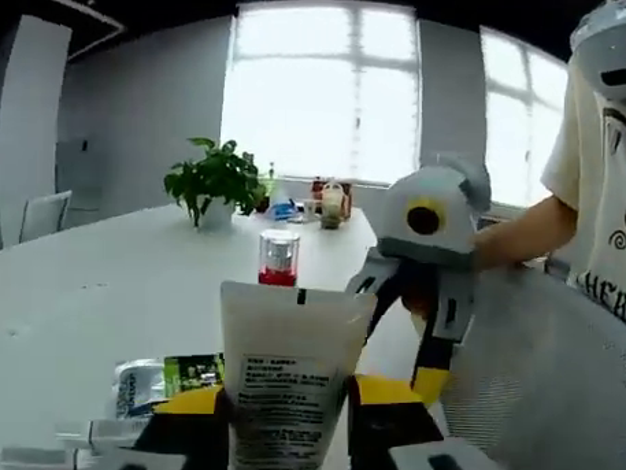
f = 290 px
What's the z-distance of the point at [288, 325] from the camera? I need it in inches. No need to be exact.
4 inches.

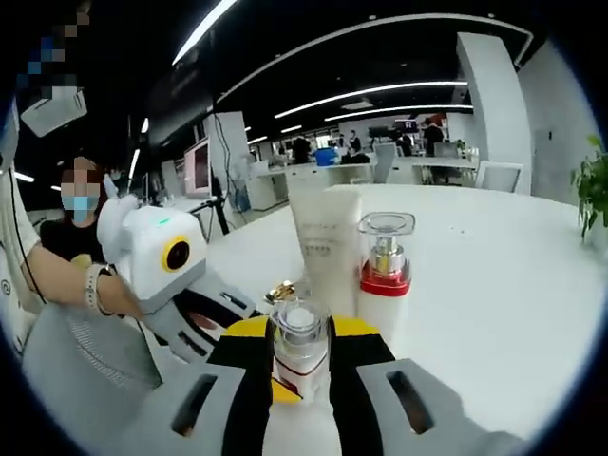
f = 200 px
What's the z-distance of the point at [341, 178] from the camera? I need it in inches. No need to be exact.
109 inches.

